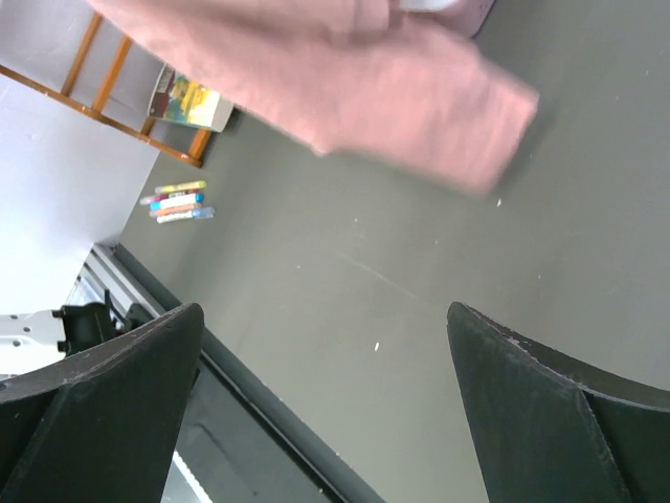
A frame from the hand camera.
How far apart are the spot at column 470, row 123 and the spot at column 151, row 190 in real space, point to point?
a: 581 mm
b: 1278 mm
Answer: a
Which one is less deep in the scene, the spot at column 151, row 190 or the spot at column 550, row 159?
a: the spot at column 550, row 159
b: the spot at column 151, row 190
Answer: a
Could you estimate how far the spot at column 470, row 123 is from the camera?
a: 1249 mm
b: 648 mm
c: 336 mm
Answer: c
How far back from the lens is the spot at column 418, row 367?
a: 256 mm
b: 615 mm
c: 397 mm
Answer: c
Estimate the distance from the camera to the spot at column 593, row 175.
a: 174 mm
b: 87 mm
c: 349 mm
Answer: c
Which is further into the scene, the spot at column 650, row 367 or the spot at column 382, row 484?
a: the spot at column 650, row 367
b: the spot at column 382, row 484
Answer: b
